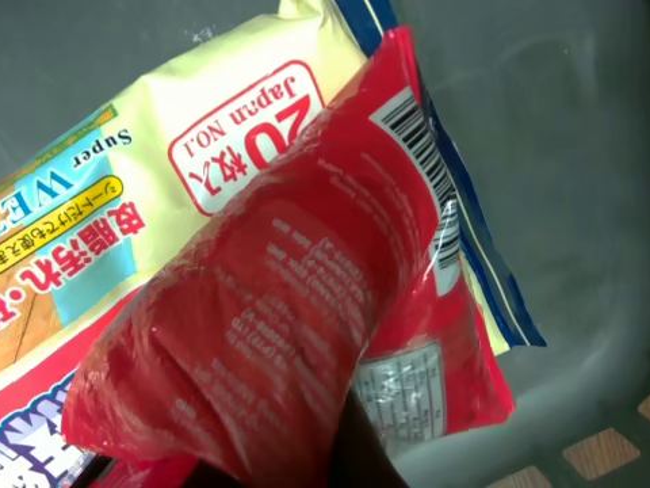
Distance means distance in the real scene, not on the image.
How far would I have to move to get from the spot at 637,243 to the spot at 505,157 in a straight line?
About 5.8 cm, straight-line.
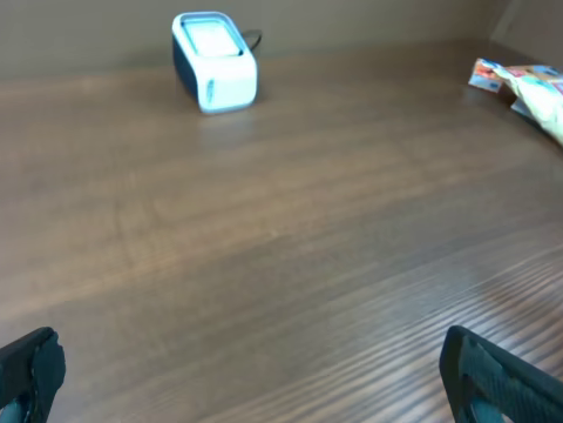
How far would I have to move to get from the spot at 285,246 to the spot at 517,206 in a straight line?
About 29.8 cm, straight-line.
